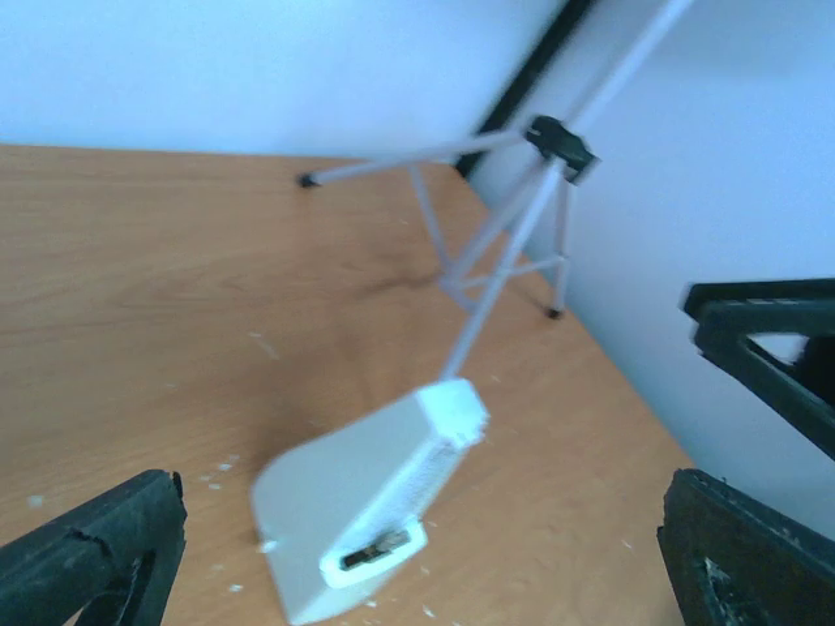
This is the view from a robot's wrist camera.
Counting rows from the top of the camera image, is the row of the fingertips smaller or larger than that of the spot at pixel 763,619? The row number is smaller for the fingertips.
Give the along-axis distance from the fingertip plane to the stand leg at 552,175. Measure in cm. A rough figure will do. 39 cm in the pointing direction.
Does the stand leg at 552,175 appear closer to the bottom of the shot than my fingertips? No.
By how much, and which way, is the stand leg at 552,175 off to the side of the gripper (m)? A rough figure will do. For the stand leg at 552,175: 0.12 m right.
